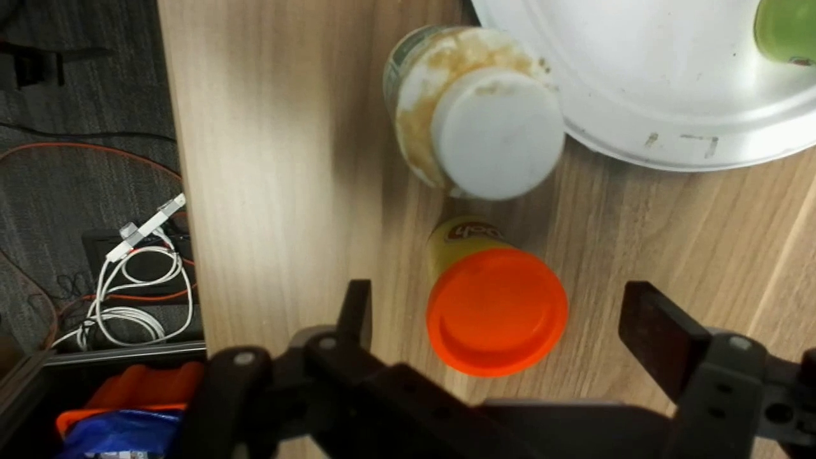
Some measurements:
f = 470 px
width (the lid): 5.0 centimetres
